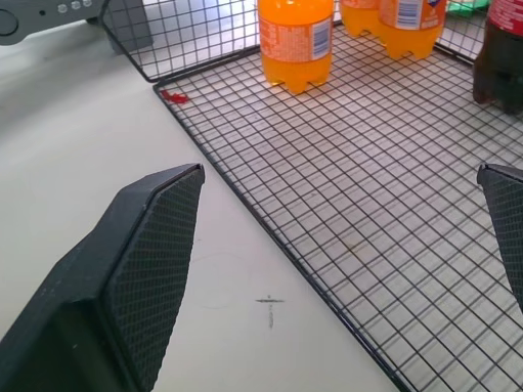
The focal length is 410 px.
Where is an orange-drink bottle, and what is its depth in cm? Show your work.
Position in the image: (296, 1)
Endpoints: (258, 4), (333, 4)
Size in the image = 333 - 258 = 75 px
Physical size ~ 5.8 cm
Depth = focal length * physical size / size in the image = 410 * 5.8 / 75 = 31.7 cm
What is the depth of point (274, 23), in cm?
31.2
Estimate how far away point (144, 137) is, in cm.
31.7
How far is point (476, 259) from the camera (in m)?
0.233
